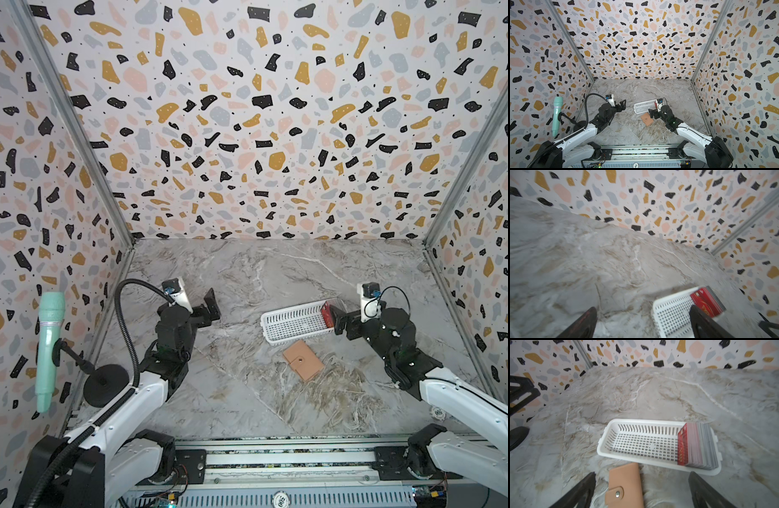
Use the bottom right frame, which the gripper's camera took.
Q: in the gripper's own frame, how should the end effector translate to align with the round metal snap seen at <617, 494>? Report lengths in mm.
54 millimetres to the left, 125 millimetres down

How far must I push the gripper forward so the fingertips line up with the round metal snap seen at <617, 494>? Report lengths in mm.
52 millimetres

